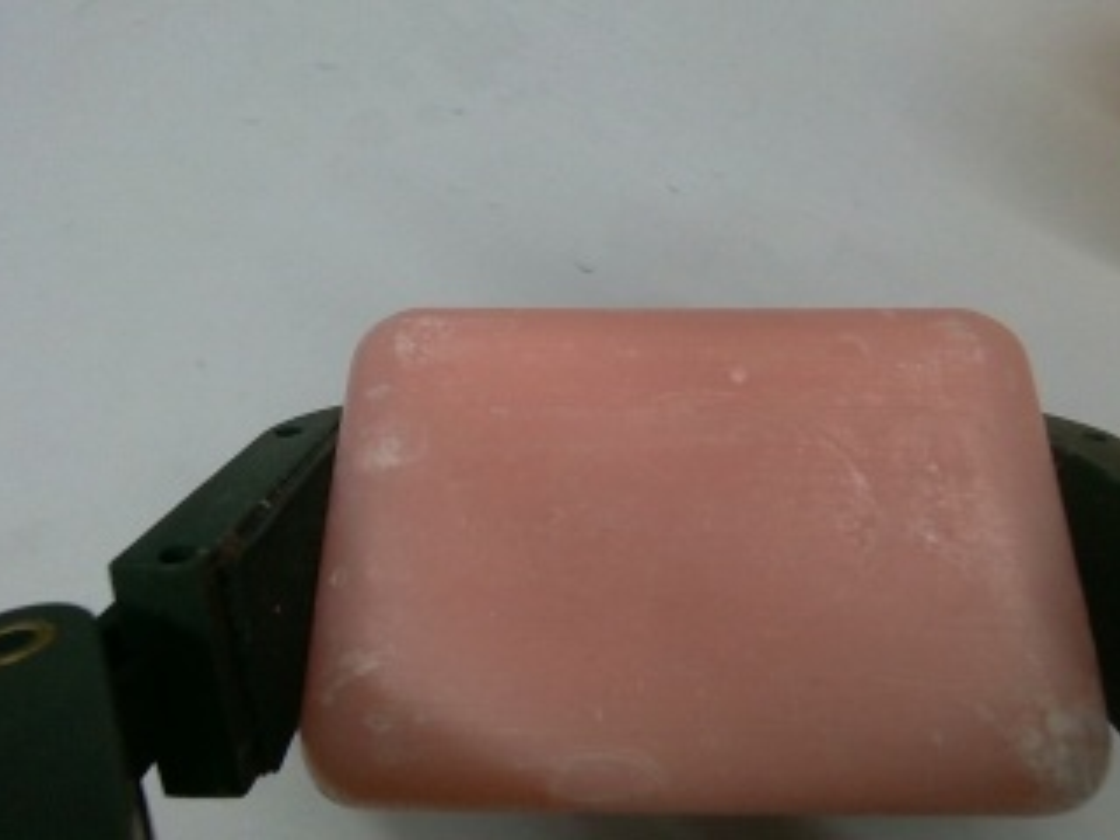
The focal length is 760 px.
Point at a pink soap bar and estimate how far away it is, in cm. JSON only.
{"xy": [701, 586], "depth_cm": 7.2}
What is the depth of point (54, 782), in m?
0.05
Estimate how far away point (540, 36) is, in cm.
18.2
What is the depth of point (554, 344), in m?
0.08
